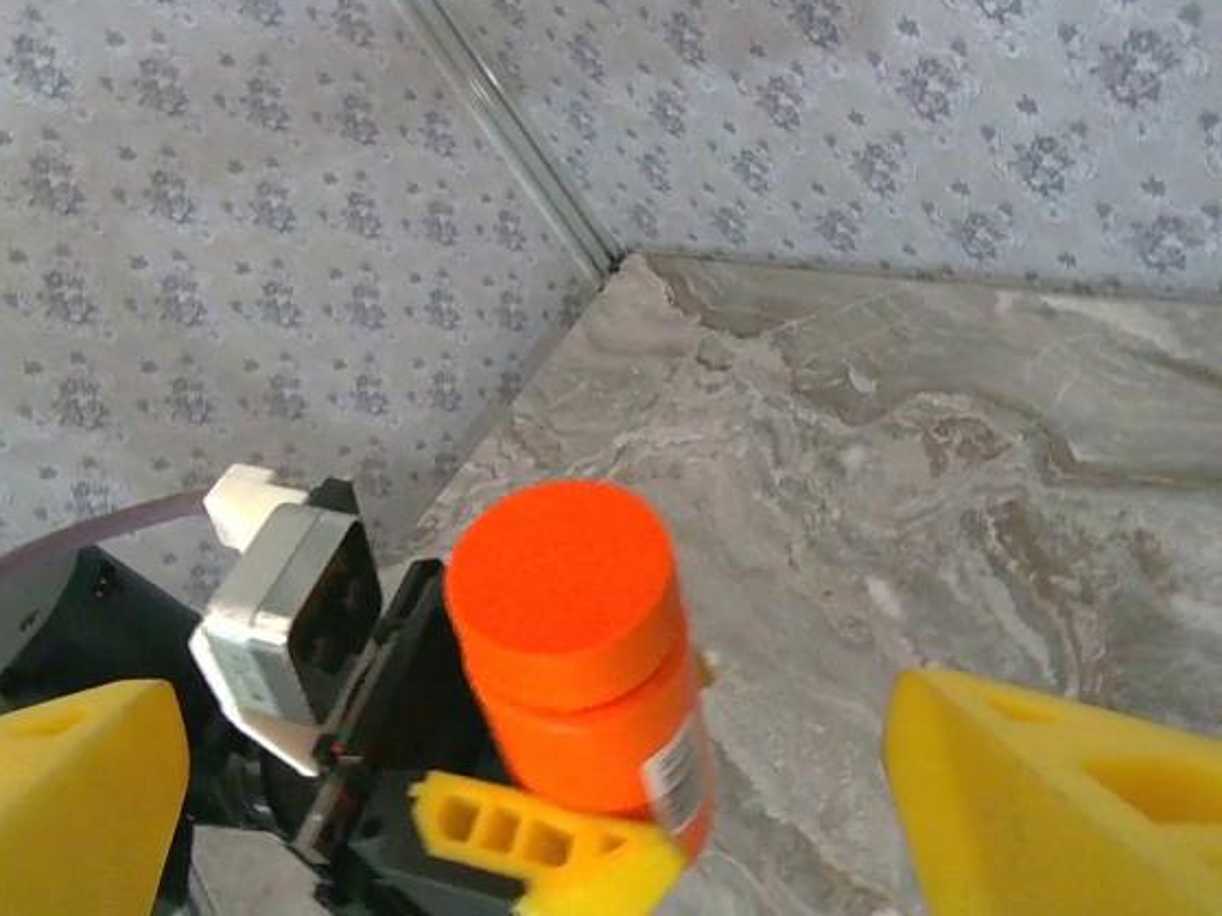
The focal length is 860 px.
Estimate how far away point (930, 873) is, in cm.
8.6
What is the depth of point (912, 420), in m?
0.590
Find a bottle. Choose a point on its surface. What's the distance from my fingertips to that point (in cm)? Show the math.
Where the fingertips would meet: pixel (535, 715), depth ≈ 9.3 cm
Bottle: pixel (578, 663), depth ≈ 16.7 cm
Forward = object depth - fingertip depth = 16.7 - 9.3 = 7.4 cm
Right of the fingertips ≈ 0.9 cm
Down from the fingertips ≈ 1.8 cm
Straight-line distance = sqrt(forward^2 + right^2 + down^2) = sqrt(7.4^2 + 0.9^2 + 1.8^2) = 7.7 cm
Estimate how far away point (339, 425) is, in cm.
83.7
